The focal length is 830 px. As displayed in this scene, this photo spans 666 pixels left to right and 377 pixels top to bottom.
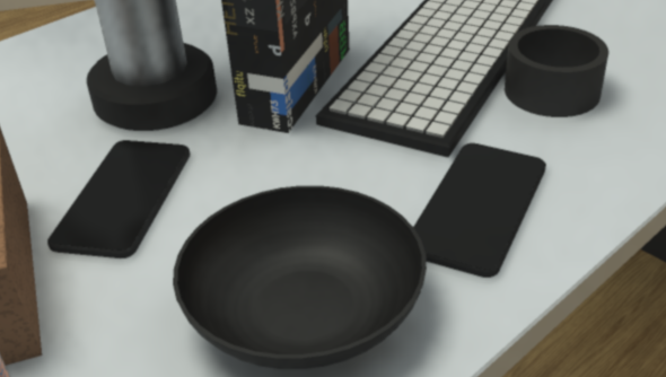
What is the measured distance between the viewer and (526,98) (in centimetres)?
76.3

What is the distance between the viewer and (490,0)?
92.3cm

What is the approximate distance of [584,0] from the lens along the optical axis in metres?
0.95

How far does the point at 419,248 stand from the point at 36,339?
260mm

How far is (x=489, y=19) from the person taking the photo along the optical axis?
0.89 meters

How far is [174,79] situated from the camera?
2.534ft

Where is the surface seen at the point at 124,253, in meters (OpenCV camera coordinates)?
(-0.156, 0.049, 0.626)

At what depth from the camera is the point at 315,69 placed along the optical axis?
791 millimetres

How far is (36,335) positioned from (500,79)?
1.619 feet

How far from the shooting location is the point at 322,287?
59.1cm

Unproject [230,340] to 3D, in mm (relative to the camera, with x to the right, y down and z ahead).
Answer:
(-67, 99, 542)

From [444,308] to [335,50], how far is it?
13.88 inches

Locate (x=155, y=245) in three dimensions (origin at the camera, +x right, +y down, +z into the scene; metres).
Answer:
(-0.136, 0.044, 0.642)

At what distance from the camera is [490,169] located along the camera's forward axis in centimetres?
68.6

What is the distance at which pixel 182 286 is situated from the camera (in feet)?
1.81
